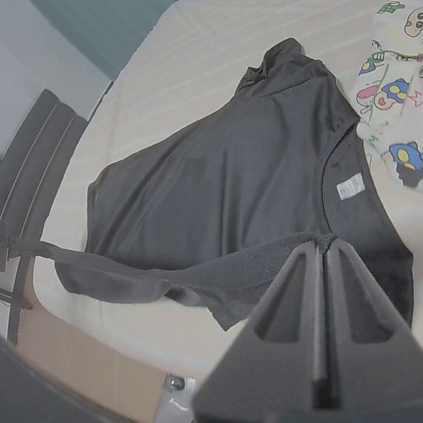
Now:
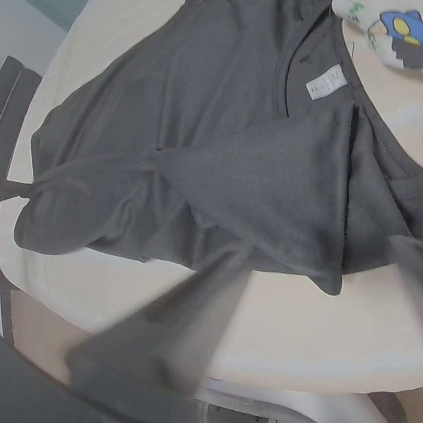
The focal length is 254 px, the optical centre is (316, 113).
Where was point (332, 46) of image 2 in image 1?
[356, 157]
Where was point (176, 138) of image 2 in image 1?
[237, 215]
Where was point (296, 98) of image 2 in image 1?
[330, 197]
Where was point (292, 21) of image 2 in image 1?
[326, 130]
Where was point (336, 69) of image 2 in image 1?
[358, 176]
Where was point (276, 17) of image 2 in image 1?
[313, 126]
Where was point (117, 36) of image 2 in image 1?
[170, 107]
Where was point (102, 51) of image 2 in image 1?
[156, 118]
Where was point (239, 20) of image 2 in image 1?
[283, 123]
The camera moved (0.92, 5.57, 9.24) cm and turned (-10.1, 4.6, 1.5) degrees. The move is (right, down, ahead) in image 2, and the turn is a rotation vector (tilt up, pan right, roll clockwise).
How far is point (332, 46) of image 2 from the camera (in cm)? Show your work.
In image 1: (356, 157)
Lens distortion: small
Without the rotation = (356, 157) rotated by (10.1, -4.6, -1.5) degrees = (335, 111)
Disparity in y = 111 - 46 = 65 px
Pixels from centre = 111 - 113 = -2 px
Depth = (focal length × move down - pixels from centre × move ahead) / disparity = (254 × 5.57 - (-2) × 9.24) / 65 = (1414.78 - (-18.48)) / 65 = 1433.26 / 65 = 22.1 cm
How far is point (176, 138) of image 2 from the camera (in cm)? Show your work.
In image 1: (237, 215)
Lens distortion: too large to triangulate
Depth by eye ≈ 22.2 cm
